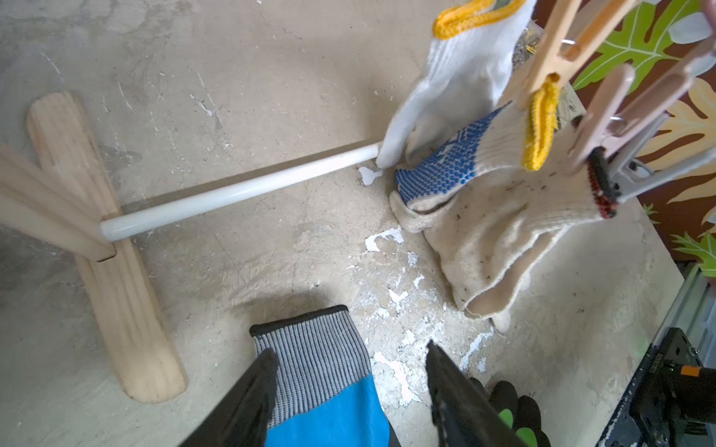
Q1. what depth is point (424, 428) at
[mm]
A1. 226

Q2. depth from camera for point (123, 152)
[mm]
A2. 201

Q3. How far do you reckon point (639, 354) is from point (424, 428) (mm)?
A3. 381

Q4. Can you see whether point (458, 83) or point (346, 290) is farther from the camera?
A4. point (346, 290)

